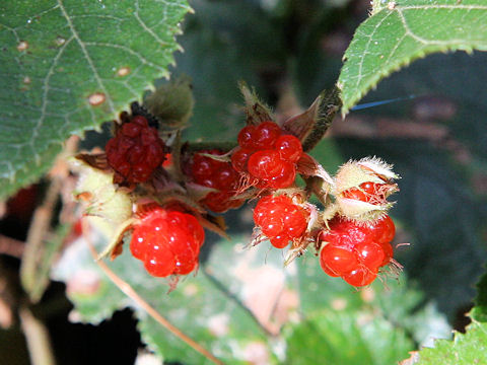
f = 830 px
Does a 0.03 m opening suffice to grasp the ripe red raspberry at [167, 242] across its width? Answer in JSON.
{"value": true}
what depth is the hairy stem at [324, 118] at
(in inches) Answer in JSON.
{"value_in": 4.9}
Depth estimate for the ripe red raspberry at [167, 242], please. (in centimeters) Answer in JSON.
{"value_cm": 12.9}
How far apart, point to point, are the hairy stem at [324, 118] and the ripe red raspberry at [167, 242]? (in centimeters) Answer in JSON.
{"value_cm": 3.1}
